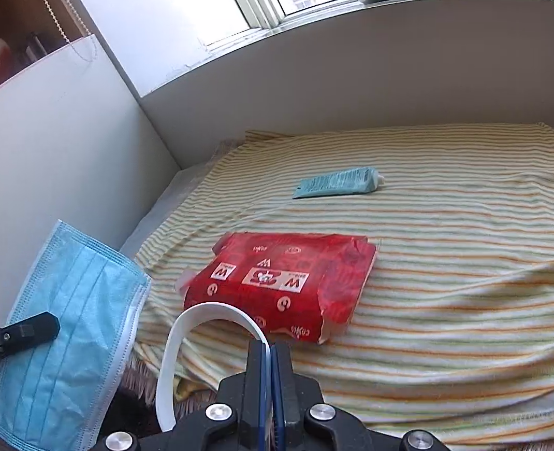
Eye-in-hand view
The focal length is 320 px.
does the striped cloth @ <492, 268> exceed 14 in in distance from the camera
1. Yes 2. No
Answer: 2
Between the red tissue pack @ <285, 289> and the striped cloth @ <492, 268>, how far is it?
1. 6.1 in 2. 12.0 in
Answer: 1
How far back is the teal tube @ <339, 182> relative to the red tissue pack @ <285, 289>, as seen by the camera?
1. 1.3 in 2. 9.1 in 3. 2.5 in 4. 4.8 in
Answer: 4
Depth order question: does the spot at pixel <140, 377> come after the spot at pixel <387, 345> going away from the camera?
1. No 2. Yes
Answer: 2
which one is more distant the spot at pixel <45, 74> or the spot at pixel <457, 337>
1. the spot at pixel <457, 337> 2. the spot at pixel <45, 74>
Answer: 2
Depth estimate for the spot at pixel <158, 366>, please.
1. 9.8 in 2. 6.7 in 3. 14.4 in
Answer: 1
